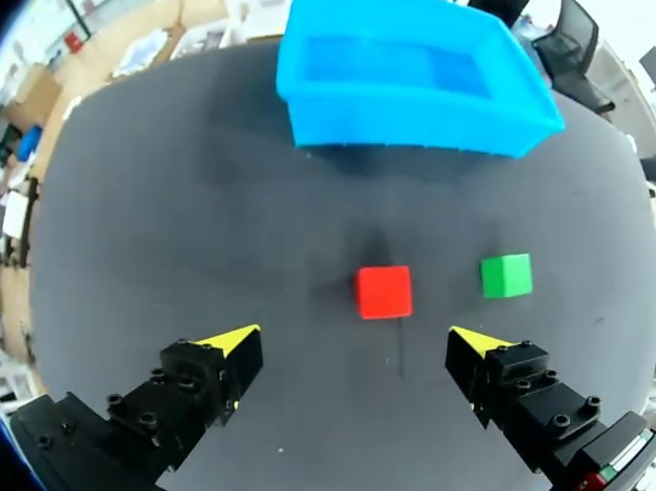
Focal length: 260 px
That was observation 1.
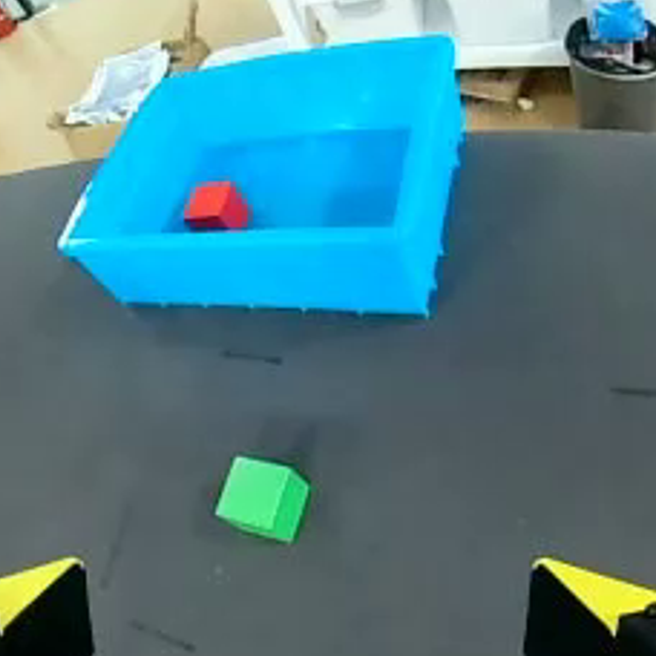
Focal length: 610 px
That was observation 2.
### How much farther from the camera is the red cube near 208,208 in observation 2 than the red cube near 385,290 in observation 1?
22.8 centimeters.

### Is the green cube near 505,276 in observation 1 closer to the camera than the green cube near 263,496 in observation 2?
Yes.

